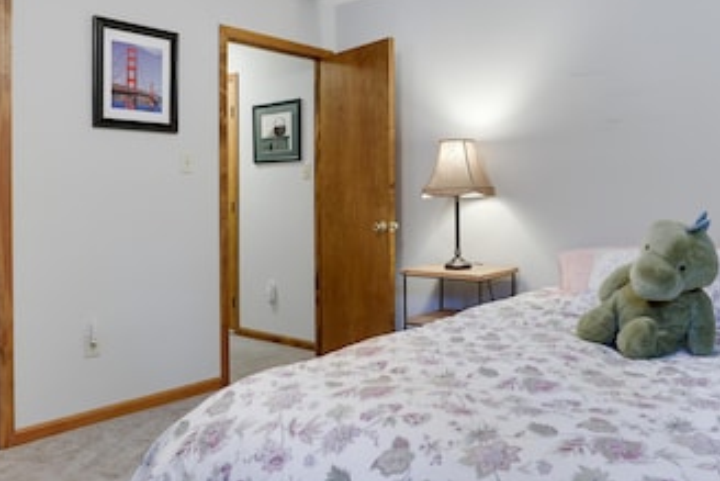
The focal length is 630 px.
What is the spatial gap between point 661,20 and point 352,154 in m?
1.91

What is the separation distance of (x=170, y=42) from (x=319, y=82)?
1.02 metres

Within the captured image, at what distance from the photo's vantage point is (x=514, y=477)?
3.44 feet

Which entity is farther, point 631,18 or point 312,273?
point 312,273

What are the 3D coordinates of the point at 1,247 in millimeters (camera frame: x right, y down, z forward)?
(-1469, 12, 2946)

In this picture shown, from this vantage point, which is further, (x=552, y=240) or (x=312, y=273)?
(x=312, y=273)

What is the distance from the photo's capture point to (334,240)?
13.2ft

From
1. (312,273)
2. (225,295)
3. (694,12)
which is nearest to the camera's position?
(694,12)

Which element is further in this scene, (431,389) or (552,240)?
(552,240)

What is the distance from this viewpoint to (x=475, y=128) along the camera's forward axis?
345cm

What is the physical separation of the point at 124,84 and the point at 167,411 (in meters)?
1.62

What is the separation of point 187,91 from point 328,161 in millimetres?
952

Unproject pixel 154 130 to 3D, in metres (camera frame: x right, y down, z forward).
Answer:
(-1.01, -0.57, 3.39)

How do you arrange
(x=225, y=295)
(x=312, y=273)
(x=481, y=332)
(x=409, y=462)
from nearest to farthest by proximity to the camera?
(x=409, y=462) < (x=481, y=332) < (x=225, y=295) < (x=312, y=273)

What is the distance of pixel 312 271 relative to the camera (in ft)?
14.9

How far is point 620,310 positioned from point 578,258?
3.08ft

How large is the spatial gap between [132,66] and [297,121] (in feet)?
4.97

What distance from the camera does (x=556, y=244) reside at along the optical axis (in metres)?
3.12

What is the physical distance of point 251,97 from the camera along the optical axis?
5.07 meters

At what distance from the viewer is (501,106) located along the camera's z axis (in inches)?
130

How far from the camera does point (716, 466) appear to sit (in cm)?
99

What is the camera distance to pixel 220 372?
3726mm

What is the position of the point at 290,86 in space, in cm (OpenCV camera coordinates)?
(-48, -114, 470)
